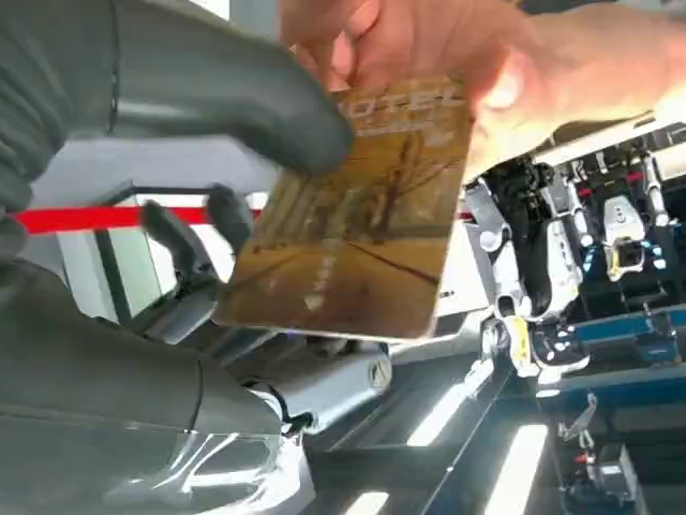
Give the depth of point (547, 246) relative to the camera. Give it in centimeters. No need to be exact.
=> 198 cm.
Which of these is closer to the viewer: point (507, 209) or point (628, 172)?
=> Point (507, 209).
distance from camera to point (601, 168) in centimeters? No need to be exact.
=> 420 cm.
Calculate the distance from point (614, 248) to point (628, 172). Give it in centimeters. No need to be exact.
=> 70 cm.
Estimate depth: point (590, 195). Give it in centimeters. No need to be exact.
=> 433 cm.
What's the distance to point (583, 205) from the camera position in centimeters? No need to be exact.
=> 439 cm.
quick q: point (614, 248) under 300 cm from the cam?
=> No.
